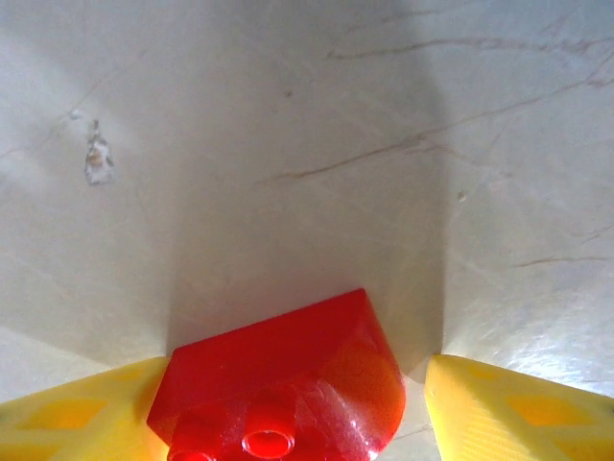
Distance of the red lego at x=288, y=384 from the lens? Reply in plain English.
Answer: That's 7.1 cm.
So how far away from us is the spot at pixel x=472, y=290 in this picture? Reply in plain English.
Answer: That's 8.0 cm.
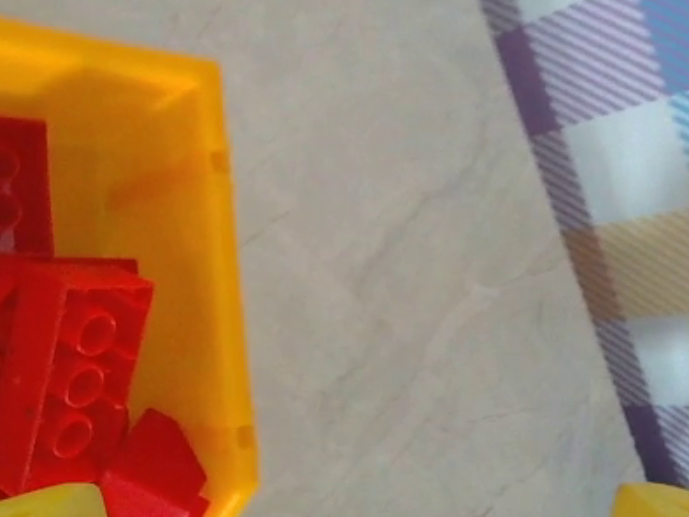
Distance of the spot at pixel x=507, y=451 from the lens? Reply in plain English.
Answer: That's 43.7 cm.
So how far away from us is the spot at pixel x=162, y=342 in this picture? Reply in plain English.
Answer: That's 24.1 cm.
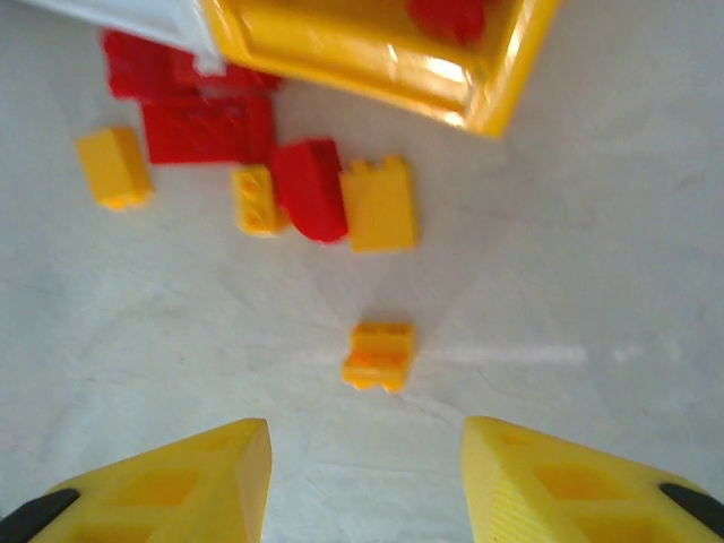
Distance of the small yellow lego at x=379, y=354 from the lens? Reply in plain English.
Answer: That's 22.6 cm.
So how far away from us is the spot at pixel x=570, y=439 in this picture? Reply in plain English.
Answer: That's 22.4 cm.
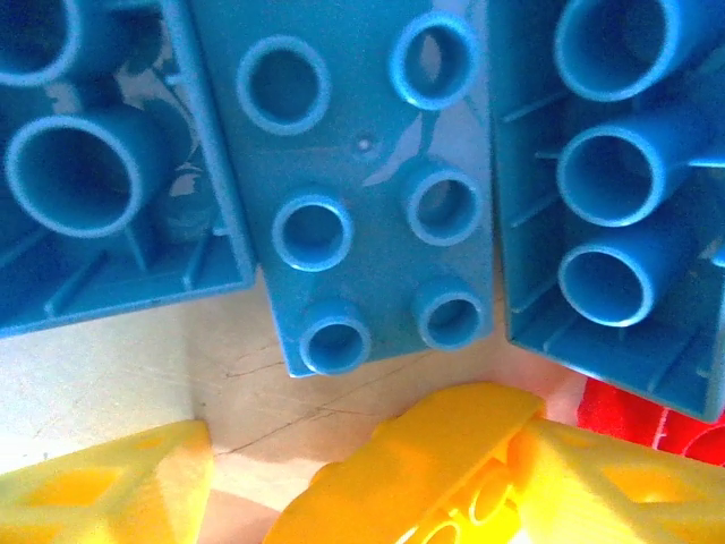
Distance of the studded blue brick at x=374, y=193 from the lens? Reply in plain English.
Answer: That's 5.2 cm.
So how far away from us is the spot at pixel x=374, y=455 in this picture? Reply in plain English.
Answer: That's 8.3 cm.
